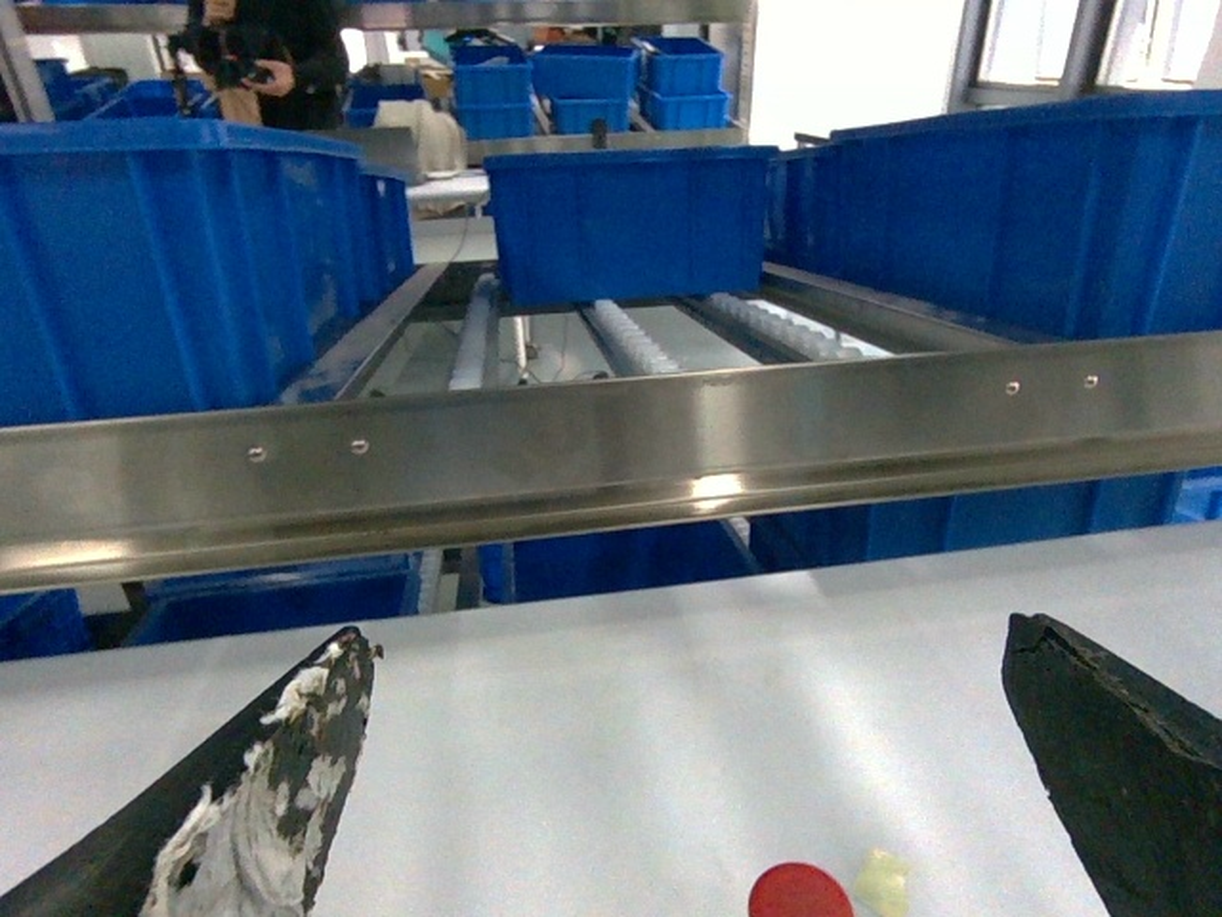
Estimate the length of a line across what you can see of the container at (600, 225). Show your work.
Physical size ≈ 32.0 cm
Edge pixels: (496, 231), (763, 218)
Apparent size = sqrt((763 - 496)^2 + (231 - 218)^2) = 267 px
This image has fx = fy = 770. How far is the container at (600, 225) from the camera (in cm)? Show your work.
Distance from the camera = focal length * physical size / apparent size = 770 * 32.0 / 267 = 92.3 cm
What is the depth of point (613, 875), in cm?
37.2
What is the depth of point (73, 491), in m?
0.420
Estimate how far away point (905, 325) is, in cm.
64.8
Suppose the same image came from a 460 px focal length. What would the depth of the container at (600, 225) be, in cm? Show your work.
Distance from the camera = focal length * physical size / apparent size = 460 * 32.0 / 267 = 55.1 cm
